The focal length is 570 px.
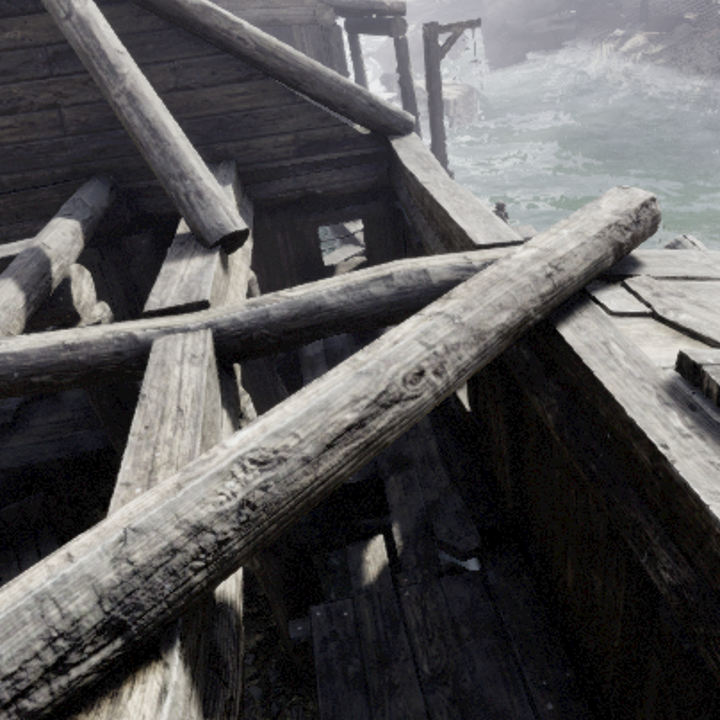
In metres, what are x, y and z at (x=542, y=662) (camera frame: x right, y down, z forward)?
(1.47, 2.41, 4.90)

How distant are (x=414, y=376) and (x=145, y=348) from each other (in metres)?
2.10

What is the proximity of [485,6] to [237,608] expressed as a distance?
50.5 meters

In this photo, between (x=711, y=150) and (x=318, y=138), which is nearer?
(x=318, y=138)

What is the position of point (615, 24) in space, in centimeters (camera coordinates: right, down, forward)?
(1693, -2235, 3603)

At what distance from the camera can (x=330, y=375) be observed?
2.65m

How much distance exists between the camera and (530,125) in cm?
2663

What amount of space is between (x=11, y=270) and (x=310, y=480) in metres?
4.05

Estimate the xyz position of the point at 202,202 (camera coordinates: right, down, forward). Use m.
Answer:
(-1.41, -1.42, 4.93)

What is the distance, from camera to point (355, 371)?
2616 mm

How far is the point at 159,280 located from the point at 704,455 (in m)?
3.89

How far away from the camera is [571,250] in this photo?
338cm

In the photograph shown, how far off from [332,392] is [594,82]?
1329 inches

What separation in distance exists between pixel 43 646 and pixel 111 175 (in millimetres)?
6922

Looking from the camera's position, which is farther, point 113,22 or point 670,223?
point 670,223

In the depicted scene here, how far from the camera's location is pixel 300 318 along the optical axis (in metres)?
3.93

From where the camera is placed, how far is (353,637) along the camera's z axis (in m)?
5.23

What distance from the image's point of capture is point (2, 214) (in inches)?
292

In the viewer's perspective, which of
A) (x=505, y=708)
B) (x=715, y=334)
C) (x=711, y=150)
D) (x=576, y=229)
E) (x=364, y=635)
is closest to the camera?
(x=715, y=334)

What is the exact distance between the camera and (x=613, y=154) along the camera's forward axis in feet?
71.7

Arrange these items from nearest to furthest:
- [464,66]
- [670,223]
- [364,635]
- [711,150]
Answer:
[364,635] < [670,223] < [711,150] < [464,66]

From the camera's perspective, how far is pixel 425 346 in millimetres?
2764

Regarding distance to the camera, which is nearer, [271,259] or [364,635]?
[364,635]
